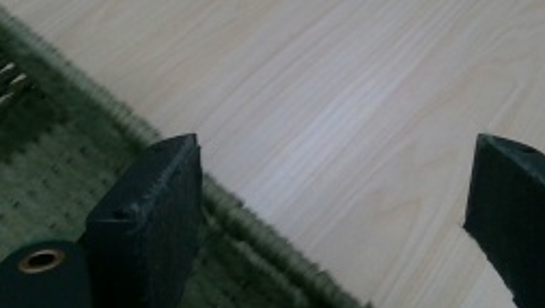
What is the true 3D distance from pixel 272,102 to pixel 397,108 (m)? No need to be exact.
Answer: My estimate is 0.08 meters.
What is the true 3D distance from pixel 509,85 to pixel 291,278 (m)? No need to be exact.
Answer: My estimate is 0.24 meters.
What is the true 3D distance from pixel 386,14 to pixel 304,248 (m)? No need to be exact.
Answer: My estimate is 0.18 meters.
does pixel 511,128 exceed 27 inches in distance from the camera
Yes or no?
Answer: No
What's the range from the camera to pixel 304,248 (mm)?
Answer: Its depth is about 255 millimeters.
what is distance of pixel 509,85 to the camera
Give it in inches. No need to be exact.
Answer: I'd say 12 inches.
